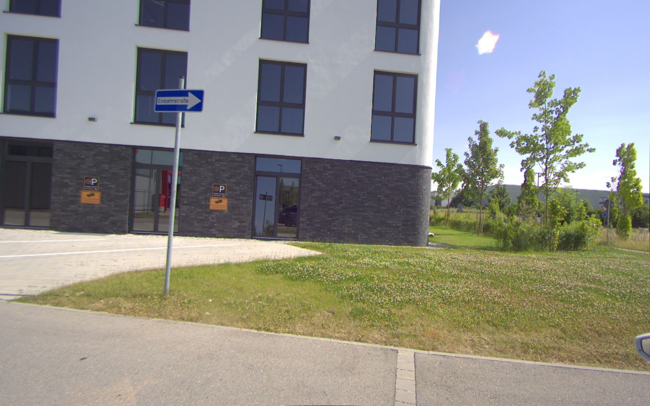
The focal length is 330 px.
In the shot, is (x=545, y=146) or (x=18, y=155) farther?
(x=545, y=146)

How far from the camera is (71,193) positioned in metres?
11.0

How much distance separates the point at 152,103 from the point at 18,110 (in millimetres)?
9952

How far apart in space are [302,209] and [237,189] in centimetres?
233

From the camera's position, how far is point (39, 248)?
7.30m

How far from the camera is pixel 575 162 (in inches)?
537

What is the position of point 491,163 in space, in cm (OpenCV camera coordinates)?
(1014, -252, 2065)

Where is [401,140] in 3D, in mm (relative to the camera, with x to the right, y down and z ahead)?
(2681, -2261, 12129)

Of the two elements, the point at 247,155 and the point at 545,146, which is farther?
the point at 545,146

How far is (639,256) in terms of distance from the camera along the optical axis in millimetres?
10080

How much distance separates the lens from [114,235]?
388 inches

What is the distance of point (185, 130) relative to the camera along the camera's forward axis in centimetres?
1136

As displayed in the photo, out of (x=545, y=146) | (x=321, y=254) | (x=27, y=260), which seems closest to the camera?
(x=27, y=260)

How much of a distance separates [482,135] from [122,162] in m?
18.8

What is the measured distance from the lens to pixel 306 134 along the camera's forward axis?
11.8 m

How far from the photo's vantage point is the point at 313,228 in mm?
11838

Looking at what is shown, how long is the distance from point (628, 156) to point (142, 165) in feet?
85.7

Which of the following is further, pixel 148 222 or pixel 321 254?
pixel 148 222

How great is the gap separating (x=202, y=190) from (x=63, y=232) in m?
4.11

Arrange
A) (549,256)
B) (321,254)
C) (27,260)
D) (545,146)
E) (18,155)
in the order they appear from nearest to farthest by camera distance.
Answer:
1. (27,260)
2. (321,254)
3. (549,256)
4. (18,155)
5. (545,146)

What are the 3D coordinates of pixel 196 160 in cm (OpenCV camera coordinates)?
(-449, -147, 1139)

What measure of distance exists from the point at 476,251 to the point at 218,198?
27.9ft

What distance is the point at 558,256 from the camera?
928 cm
